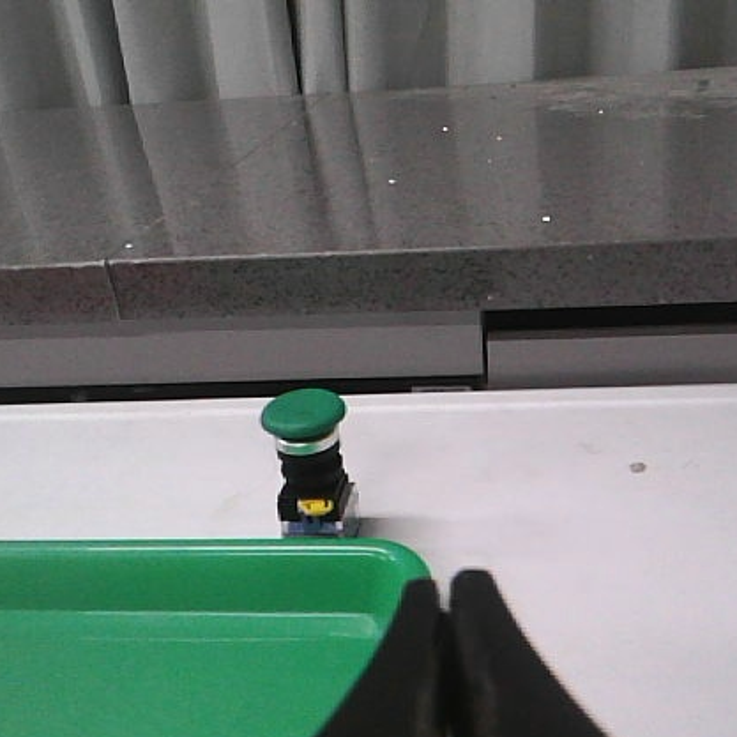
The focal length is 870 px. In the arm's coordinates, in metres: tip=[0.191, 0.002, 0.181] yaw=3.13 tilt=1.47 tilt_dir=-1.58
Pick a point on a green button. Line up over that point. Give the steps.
Green button: pixel (310, 460)
Where the gripper would land: below the picture
Error right in the picture ≈ -0.071 m
Error up in the picture ≈ 0.244 m
Picture right, in the arm's axes = (cos(yaw), sin(yaw)) = (cos(3.13), sin(3.13)) = (-1.000, 0.012)
Picture up, in the arm's axes = (-sin(yaw), cos(yaw)) = (-0.012, -1.000)
Move = error right × picture right + error up × picture up = -0.071 × (-1.000, 0.012) + 0.244 × (-0.012, -1.000) = (0.068, -0.245) m
Goal = tip + move = (0.191, 0.002) + (0.068, -0.245) = (0.259, -0.243) m
Length of the move = √(0.068² + (-0.245)²) = 0.254 m
Lined up before moving (within 0.02 m)? 0.254 ≥ 0.02, so no
